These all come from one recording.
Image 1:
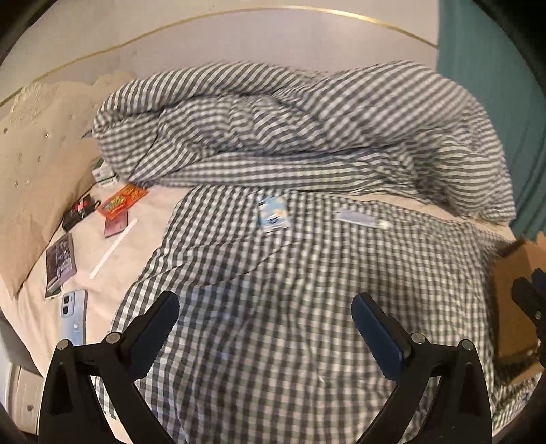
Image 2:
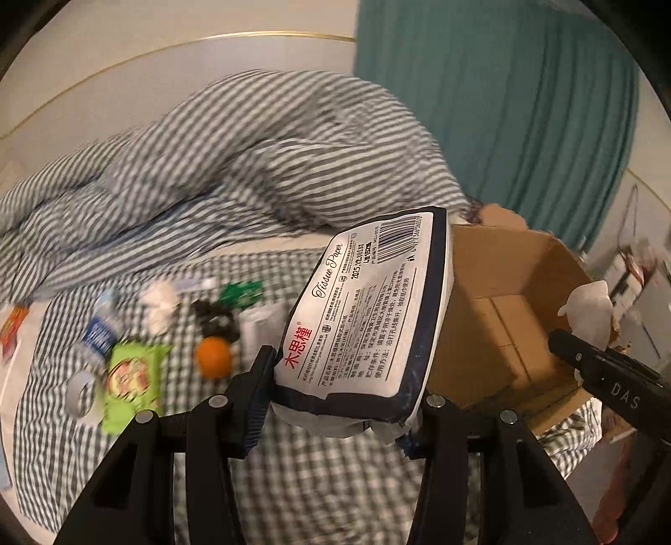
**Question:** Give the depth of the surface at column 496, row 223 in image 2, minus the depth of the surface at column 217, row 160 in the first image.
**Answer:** -13.6 cm.

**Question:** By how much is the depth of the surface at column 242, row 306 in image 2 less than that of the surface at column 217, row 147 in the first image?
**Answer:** 7.4 cm.

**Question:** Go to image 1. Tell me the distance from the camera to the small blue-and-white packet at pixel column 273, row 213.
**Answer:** 39.7 cm.

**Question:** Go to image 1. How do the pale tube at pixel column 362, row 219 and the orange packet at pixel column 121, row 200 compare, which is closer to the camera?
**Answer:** The pale tube.

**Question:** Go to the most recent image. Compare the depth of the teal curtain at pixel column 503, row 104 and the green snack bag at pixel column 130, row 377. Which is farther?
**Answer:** The teal curtain.

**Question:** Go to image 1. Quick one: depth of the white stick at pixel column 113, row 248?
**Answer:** 37.2 cm.

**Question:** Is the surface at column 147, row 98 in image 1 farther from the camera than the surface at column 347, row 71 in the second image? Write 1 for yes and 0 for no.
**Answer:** 0

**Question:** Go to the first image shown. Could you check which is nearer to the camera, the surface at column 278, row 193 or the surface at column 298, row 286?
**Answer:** The surface at column 298, row 286.

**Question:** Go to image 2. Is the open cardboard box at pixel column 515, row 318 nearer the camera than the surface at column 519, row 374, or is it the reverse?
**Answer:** The surface at column 519, row 374.

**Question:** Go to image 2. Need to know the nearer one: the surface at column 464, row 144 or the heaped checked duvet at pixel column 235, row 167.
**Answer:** The heaped checked duvet at pixel column 235, row 167.

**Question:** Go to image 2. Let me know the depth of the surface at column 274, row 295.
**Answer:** 41.3 cm.

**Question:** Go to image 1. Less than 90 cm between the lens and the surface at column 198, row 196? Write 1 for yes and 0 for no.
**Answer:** 1

